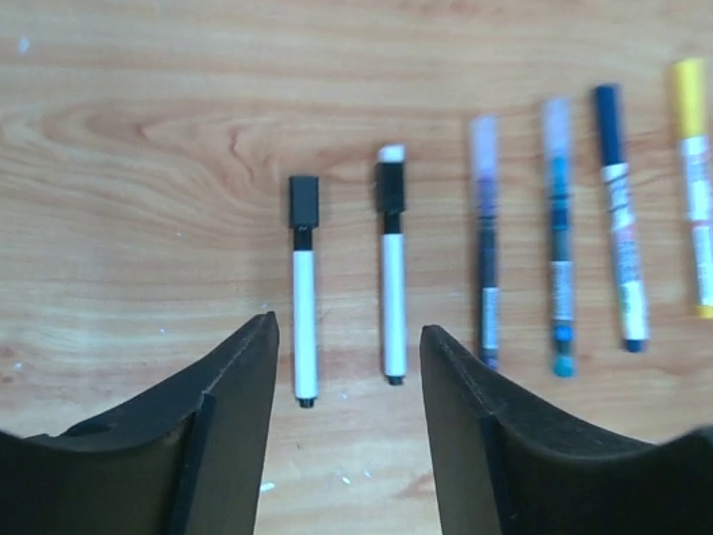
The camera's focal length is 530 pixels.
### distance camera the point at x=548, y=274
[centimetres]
The depth is 27.6 centimetres.

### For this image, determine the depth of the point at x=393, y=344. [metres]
0.247 metres from the camera.

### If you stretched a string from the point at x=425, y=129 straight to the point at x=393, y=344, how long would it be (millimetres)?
It comes to 106 millimetres.

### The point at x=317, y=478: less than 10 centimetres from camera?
no

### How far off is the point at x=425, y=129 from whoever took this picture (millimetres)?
Estimated at 261 millimetres.

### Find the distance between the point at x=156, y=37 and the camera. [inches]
Maybe 9.1 inches.

